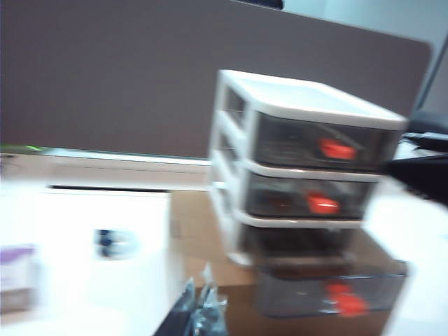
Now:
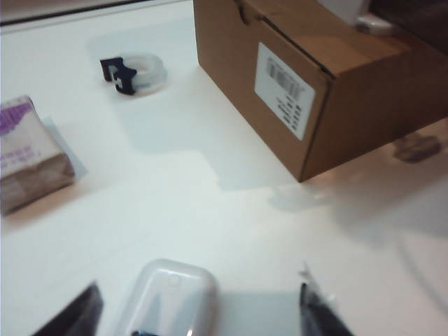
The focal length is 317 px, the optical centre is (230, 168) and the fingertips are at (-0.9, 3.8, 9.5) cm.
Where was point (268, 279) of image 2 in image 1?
out of view
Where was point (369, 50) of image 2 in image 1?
[222, 277]
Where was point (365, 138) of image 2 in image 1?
out of view
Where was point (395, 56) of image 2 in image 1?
[236, 286]
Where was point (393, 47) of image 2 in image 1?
[237, 279]
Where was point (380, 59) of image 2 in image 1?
[223, 285]
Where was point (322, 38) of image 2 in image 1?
[201, 260]
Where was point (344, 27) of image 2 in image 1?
[222, 256]
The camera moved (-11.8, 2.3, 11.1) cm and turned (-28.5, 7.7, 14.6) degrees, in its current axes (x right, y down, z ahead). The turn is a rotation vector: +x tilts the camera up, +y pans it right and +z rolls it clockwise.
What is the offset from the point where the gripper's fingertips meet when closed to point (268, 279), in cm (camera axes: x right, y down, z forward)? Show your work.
In image 1: out of view, so can't triangulate
Depth ~ 18.5 cm
Right of the camera = (x - centre x) * depth / focal length = (268 - 230) * 18.5 / 317 = 2.2 cm
Down from the camera = (y - centre y) * depth / focal length = (279 - 168) * 18.5 / 317 = 6.5 cm
From the fingertips = (right, down, depth) - fingertips = (2.2, 6.5, 18.5) - (-0.9, 3.8, 9.5) = (3.1, 2.7, 9.0) cm
Between the fingers? no
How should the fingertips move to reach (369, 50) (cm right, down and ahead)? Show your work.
In image 1: (222, 277)
Lens distortion: small
Corrected for the turn = (222, 277) rotated by (28.5, -7.7, -14.6) degrees = (187, 121)
Disparity in x = 187 - 369 = -182 px
Pixels from centre = 187 - 230 = -43 px
Depth = (focal length * move right - pixels from centre * move ahead) / disparity = (317 * (-11.8) - (-43) * 11.1) / (-182) = (-3740.6 - (-477.3)) / (-182) = -3263.3 / (-182) = 17.9 cm
Right of the camera = (x - centre x) * depth / focal length = (369 - 230) * 17.9 / 317 = 7.8 cm
Down from the camera = (y - centre y) * depth / focal length = (50 - 168) * 17.9 / 317 = -6.7 cm
From the fingertips = (right, down, depth) - fingertips = (7.8, -6.7, 17.9) - (-0.9, 3.8, 9.5) = (8.7, -10.5, 8.4) cm
Between the fingers? no
